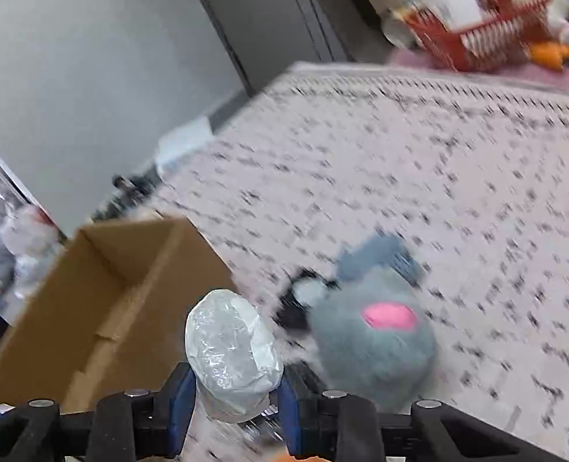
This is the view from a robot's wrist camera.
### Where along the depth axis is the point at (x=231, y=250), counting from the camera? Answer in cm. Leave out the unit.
43.6

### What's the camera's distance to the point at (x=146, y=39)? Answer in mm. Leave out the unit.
1363

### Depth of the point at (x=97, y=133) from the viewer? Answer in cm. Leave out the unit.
134.3

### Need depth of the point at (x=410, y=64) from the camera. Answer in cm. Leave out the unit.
60.9

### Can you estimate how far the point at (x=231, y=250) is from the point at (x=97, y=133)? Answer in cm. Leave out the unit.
112.5

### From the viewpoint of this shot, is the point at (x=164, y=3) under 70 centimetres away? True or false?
False

